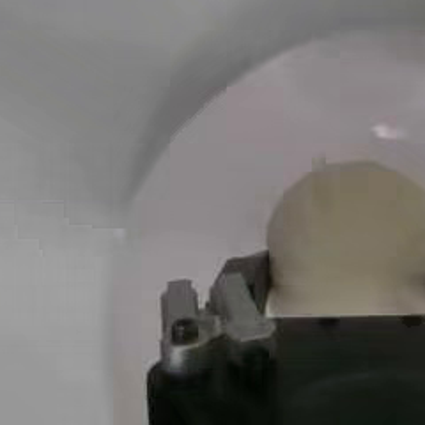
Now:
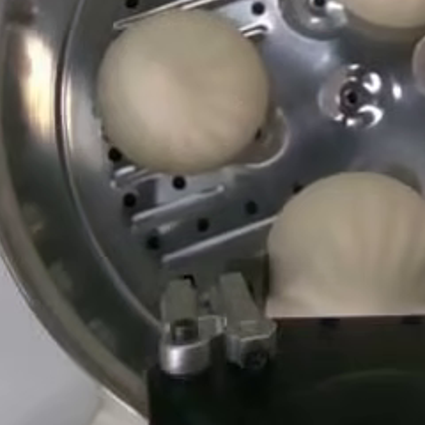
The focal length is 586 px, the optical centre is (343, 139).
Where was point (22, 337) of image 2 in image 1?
out of view
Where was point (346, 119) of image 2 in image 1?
out of view
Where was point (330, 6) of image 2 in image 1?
out of view
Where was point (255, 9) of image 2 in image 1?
out of view
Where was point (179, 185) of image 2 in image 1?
out of view
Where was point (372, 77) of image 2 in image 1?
out of view
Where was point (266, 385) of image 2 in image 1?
on the gripper
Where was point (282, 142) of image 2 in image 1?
out of view
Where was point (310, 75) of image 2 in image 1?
out of view
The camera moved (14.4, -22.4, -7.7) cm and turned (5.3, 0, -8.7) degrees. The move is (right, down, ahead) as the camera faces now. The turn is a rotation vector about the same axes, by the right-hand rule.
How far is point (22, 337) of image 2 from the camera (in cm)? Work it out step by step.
Match in image 1: out of view, so can't triangulate
Depth ≈ 41.0 cm
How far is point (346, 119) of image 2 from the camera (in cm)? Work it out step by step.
Match in image 1: out of view, so can't triangulate
Depth ≈ 28.8 cm
